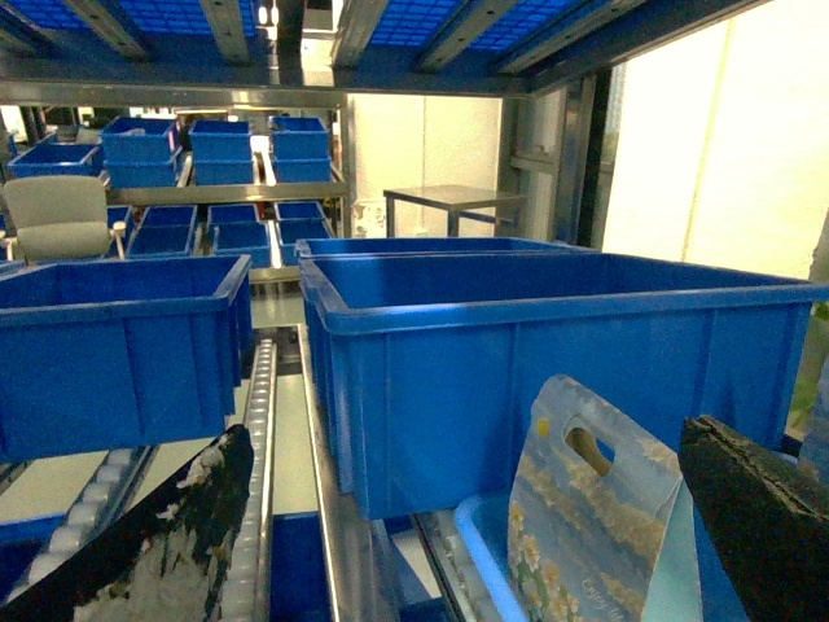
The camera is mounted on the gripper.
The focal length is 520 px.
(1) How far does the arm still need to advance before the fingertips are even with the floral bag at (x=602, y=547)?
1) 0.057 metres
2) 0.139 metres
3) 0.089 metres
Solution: 3)
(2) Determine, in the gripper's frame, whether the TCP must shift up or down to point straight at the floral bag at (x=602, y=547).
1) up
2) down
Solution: 2)
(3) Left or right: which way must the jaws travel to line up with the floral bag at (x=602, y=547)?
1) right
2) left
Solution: 1)
